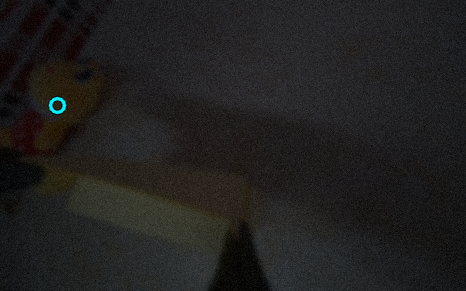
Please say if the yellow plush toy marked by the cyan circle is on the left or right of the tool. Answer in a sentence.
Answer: The lateral correction needed for the yellow plush toy marked by the cyan circle is to the left.
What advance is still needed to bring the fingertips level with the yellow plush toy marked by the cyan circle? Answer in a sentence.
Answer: For the fingertips to be even with the yellow plush toy marked by the cyan circle, the arm must advance 19.5 centimetres.
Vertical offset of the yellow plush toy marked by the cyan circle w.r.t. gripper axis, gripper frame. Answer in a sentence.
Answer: The end-effector-frame vertical offset from the gripper line to the yellow plush toy marked by the cyan circle comes out to 1.9 centimetres up.
